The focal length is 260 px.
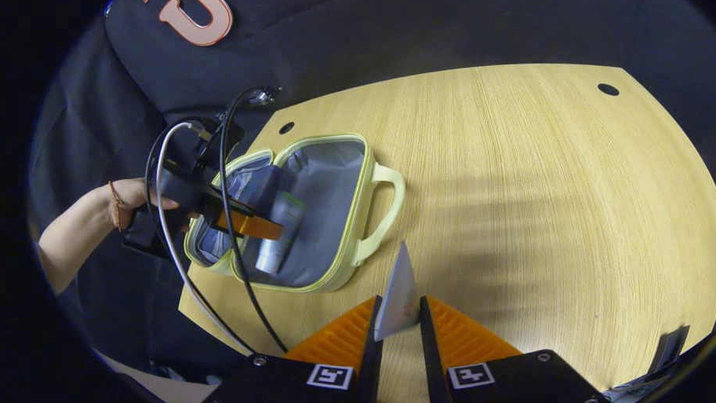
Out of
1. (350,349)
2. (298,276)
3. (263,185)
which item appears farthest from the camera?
(263,185)

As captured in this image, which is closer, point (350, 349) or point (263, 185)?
point (350, 349)

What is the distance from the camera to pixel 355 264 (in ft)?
1.07

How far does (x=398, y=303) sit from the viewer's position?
4.54 inches

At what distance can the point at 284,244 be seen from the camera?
0.39m

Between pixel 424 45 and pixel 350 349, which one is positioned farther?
pixel 424 45

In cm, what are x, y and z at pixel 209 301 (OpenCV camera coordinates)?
(-32.1, 23.6, 42.6)

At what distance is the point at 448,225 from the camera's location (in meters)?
0.32

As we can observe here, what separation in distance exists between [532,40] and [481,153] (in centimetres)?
37.3

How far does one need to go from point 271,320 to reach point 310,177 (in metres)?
0.30

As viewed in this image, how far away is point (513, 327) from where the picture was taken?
0.21 metres

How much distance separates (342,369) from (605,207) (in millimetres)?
381

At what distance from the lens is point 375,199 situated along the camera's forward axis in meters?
0.39

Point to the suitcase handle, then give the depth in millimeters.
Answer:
(390, 206), 372 millimeters

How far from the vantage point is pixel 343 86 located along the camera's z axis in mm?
636

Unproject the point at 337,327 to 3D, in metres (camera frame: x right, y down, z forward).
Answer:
(-0.012, 0.070, 0.109)

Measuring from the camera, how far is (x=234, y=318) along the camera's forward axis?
0.38 meters

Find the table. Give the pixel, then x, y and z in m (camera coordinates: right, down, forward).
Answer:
(559,217), at (0.262, 0.028, 0.253)

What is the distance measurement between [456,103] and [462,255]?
352mm
